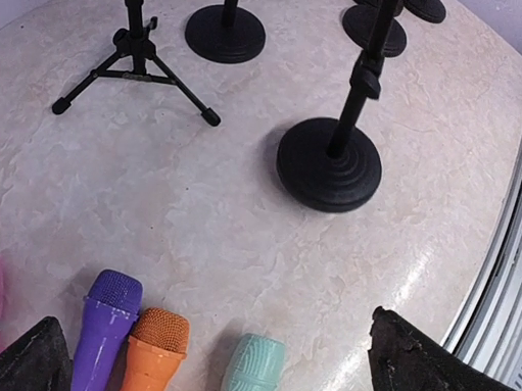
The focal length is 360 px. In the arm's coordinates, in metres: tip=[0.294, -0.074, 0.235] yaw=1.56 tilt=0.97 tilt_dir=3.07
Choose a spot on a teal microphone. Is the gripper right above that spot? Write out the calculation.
Teal microphone: pixel (255, 368)
Going straight down, the gripper lands at: (198, 344)
Gap right in the picture ≈ 0.043 m
Gap up in the picture ≈ -0.022 m
Picture right, in the arm's axes = (cos(yaw), sin(yaw)) = (cos(1.56), sin(1.56)) = (0.011, 1.000)
Picture up, in the arm's axes = (-sin(yaw), cos(yaw)) = (-1.000, 0.011)
Move = gap right × picture right + gap up × picture up = 0.043 × (0.011, 1.000) + (-0.022) × (-1.000, 0.011) = (0.022, 0.043) m
Goal = tip + move = (0.294, -0.074) + (0.022, 0.043) = (0.316, -0.031) m
Distance to move = √(0.022² + 0.043²) = 0.048 m
Lined up (within 0.02 m)? 0.048 ≥ 0.02, so no
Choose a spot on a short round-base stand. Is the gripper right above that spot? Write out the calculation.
Short round-base stand: pixel (337, 185)
Going straight down, the gripper lands at: (198, 344)
Gap right in the picture ≈ 0.137 m
Gap up in the picture ≈ 0.144 m
Picture right, in the arm's axes = (cos(yaw), sin(yaw)) = (cos(1.56), sin(1.56)) = (0.011, 1.000)
Picture up, in the arm's axes = (-sin(yaw), cos(yaw)) = (-1.000, 0.011)
Move = gap right × picture right + gap up × picture up = 0.137 × (0.011, 1.000) + 0.144 × (-1.000, 0.011) = (-0.142, 0.139) m
Goal = tip + move = (0.294, -0.074) + (-0.142, 0.139) = (0.152, 0.065) m
Distance to move = √((-0.142)² + 0.139²) = 0.199 m
Lined up (within 0.02 m)? 0.199 ≥ 0.02, so no
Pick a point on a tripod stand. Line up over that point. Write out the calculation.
Tripod stand: pixel (133, 42)
Going straight down, the gripper lands at: (198, 344)
Gap right in the picture ≈ -0.071 m
Gap up in the picture ≈ 0.281 m
Picture right, in the arm's axes = (cos(yaw), sin(yaw)) = (cos(1.56), sin(1.56)) = (0.011, 1.000)
Picture up, in the arm's axes = (-sin(yaw), cos(yaw)) = (-1.000, 0.011)
Move = gap right × picture right + gap up × picture up = -0.071 × (0.011, 1.000) + 0.281 × (-1.000, 0.011) = (-0.282, -0.068) m
Goal = tip + move = (0.294, -0.074) + (-0.282, -0.068) = (0.012, -0.142) m
Distance to move = √((-0.282)² + (-0.068)²) = 0.290 m
Lined up before the move (within 0.02 m)? 0.290 ≥ 0.02, so no
